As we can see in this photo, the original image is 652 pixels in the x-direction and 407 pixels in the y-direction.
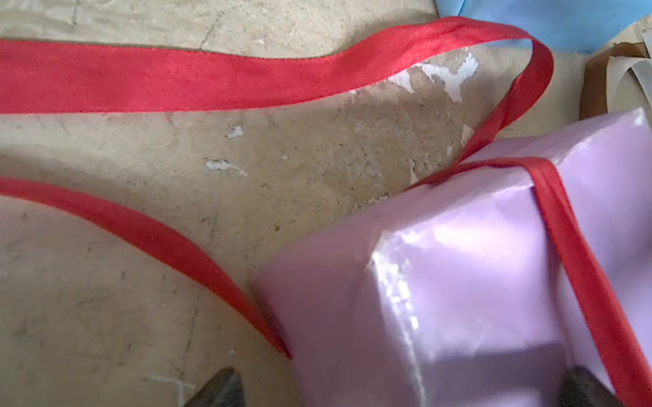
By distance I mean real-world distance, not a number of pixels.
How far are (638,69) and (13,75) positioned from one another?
1.208ft

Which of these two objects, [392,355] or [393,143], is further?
[393,143]

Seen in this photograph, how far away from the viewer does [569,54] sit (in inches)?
9.64

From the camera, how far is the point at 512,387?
0.280 feet

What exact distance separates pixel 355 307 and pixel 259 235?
0.066m

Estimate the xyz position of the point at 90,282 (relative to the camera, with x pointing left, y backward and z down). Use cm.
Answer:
(6.3, -12.8, 2.0)

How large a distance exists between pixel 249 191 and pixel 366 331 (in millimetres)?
76

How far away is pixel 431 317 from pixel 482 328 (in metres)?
0.014

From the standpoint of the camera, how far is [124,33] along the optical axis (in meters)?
0.141

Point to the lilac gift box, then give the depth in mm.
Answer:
[487, 308], 86 mm

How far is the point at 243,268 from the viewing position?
0.143 meters

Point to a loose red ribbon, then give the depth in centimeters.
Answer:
(150, 75), 13.7 centimeters

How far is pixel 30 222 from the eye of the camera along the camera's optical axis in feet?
0.412

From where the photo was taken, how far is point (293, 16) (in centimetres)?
16.5

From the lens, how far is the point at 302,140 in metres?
0.158

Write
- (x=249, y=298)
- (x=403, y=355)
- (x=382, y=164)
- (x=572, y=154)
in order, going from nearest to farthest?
1. (x=403, y=355)
2. (x=572, y=154)
3. (x=249, y=298)
4. (x=382, y=164)

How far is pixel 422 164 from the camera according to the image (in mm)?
179

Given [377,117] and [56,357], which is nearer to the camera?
[56,357]

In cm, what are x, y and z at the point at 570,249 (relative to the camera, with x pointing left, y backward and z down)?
(-6.2, -9.2, 1.1)
